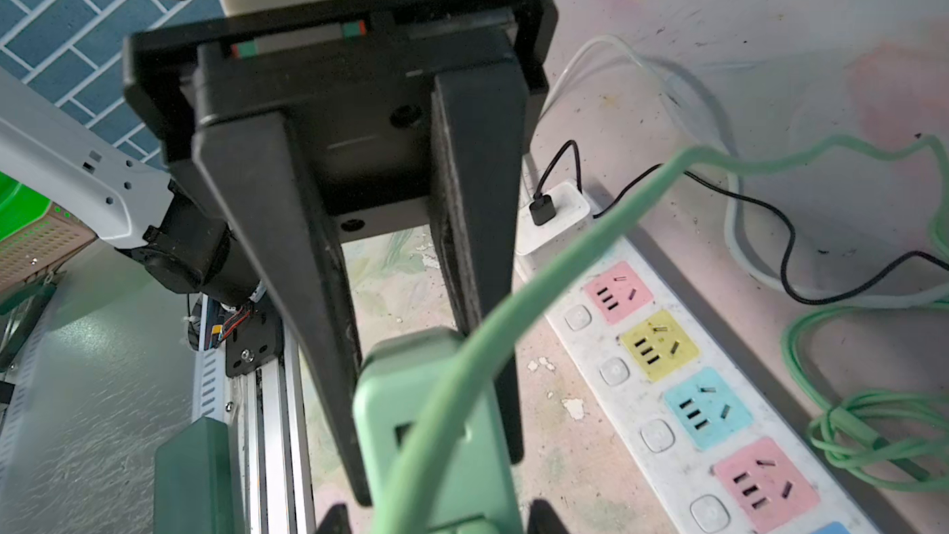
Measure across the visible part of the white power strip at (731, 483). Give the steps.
Actual size ≈ 7.8 cm
Edge pixels: (678, 529), (792, 431)
Apparent size = √((792 − 678)² + (529 − 431)²) = 150 px
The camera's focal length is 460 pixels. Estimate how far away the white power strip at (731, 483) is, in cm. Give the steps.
Distance from the camera = focal length × actual size / apparent size = 460 × 7.8 / 150 = 23.9 cm
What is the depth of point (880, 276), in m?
0.275
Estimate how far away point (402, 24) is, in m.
0.105
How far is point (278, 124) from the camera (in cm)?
9.3
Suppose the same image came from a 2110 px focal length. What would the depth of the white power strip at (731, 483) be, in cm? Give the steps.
Distance from the camera = focal length × actual size / apparent size = 2110 × 7.8 / 150 = 109.7 cm
